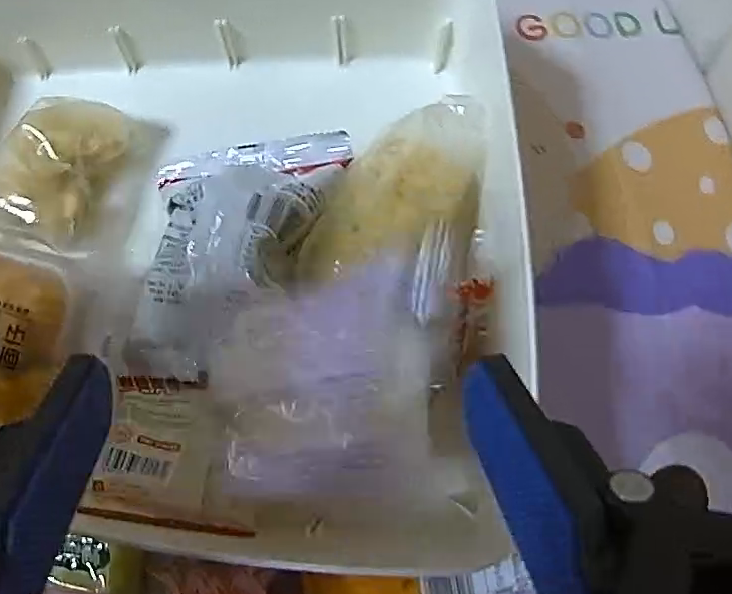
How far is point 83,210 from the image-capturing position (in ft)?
0.870

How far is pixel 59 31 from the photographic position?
277 mm

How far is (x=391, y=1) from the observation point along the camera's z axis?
266mm

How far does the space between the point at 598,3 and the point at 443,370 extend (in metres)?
0.255

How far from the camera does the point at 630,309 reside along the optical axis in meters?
0.271

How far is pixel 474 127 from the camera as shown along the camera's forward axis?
0.791ft

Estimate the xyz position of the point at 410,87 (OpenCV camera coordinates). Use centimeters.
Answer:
(2.5, -10.7, 30.5)

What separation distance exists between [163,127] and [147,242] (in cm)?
6.6

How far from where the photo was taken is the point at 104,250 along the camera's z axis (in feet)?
0.858

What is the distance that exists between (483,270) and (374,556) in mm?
112

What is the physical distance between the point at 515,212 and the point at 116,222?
7.47 inches

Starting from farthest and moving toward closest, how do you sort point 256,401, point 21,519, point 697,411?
point 697,411, point 256,401, point 21,519

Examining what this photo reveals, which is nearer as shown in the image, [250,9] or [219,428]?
[219,428]

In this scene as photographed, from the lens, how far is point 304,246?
0.773 feet

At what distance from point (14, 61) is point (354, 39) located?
201mm

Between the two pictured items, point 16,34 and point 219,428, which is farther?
point 16,34

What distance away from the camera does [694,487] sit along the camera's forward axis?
246 millimetres

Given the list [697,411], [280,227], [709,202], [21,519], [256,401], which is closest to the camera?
[21,519]

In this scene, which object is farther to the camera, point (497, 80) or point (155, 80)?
point (155, 80)

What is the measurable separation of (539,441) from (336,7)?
24.7cm

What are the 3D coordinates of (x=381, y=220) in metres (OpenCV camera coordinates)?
(0.006, -0.029, 0.234)

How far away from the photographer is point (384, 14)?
0.902ft

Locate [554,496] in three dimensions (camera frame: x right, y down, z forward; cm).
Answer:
(2.5, 2.7, 7.6)
